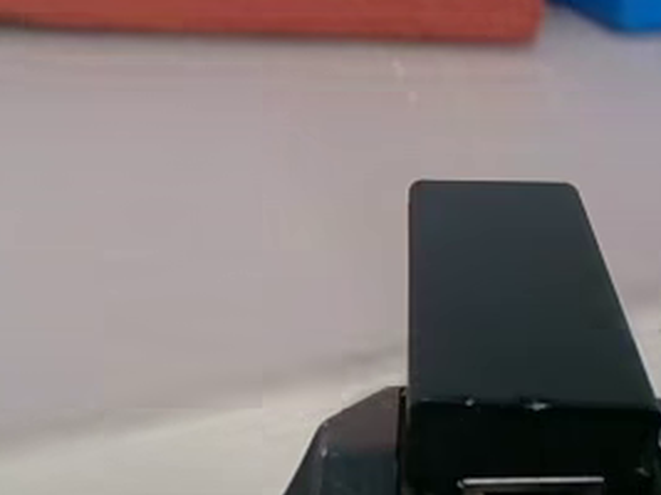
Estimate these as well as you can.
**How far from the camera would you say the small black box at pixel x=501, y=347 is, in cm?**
It's roughly 7.7 cm from the lens.

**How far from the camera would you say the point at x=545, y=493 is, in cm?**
It's roughly 7.2 cm from the lens.

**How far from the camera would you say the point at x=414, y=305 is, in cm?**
It's roughly 8.4 cm from the lens.

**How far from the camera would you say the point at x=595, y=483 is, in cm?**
It's roughly 7.1 cm from the lens.

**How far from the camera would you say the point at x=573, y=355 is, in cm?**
It's roughly 7.6 cm from the lens.

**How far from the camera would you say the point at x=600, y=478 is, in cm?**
It's roughly 7.1 cm from the lens.

